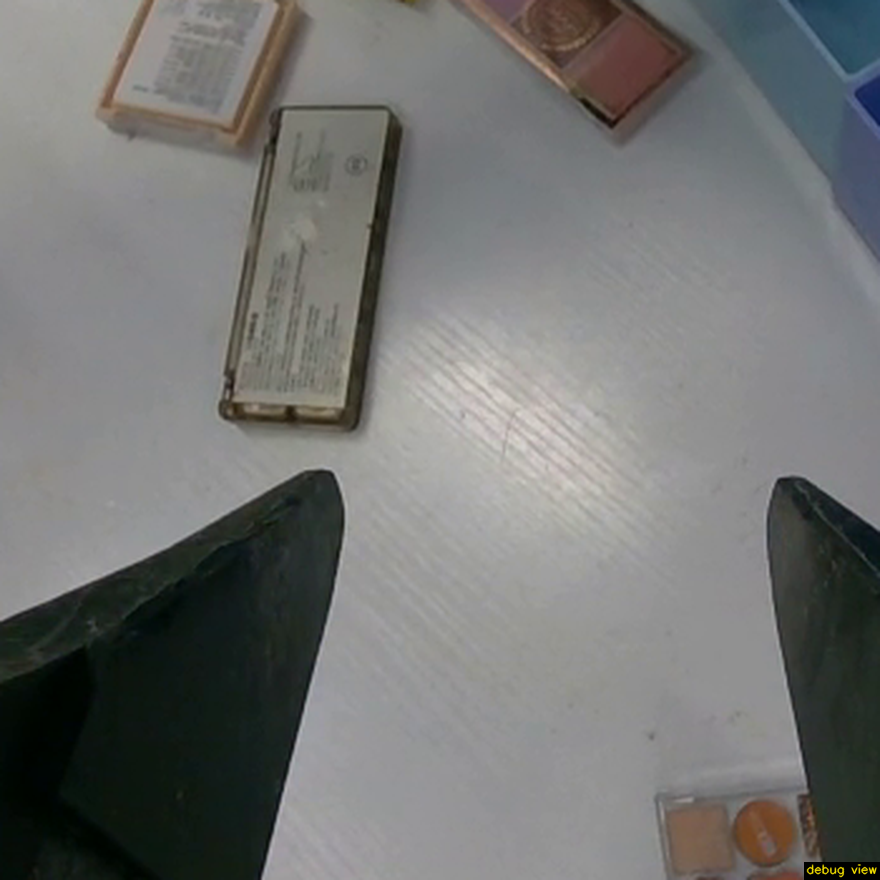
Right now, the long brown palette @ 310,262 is 0.255 metres from the gripper tips.
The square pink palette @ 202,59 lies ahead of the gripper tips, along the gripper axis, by 0.281 metres.
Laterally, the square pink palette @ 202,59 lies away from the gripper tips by 0.157 metres to the left.
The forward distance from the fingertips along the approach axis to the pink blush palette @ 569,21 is 0.276 metres.
